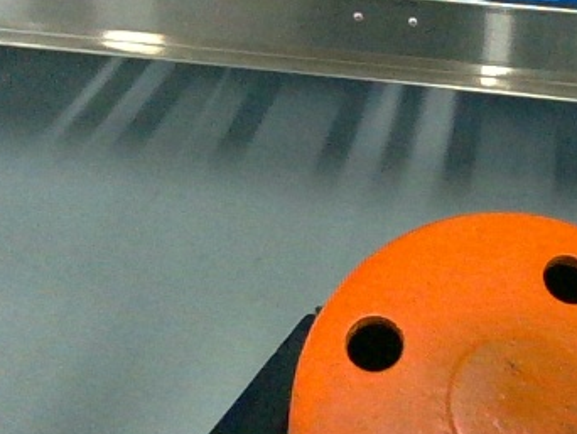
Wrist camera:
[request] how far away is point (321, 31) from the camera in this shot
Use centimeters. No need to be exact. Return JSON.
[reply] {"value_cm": 70}
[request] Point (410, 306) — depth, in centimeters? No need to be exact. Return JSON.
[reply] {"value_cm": 7}
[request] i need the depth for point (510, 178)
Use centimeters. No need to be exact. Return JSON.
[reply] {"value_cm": 97}
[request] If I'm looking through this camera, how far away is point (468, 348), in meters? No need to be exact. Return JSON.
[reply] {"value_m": 0.07}
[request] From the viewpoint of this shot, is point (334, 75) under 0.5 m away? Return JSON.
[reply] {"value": false}
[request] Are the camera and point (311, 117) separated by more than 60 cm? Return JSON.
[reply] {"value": true}
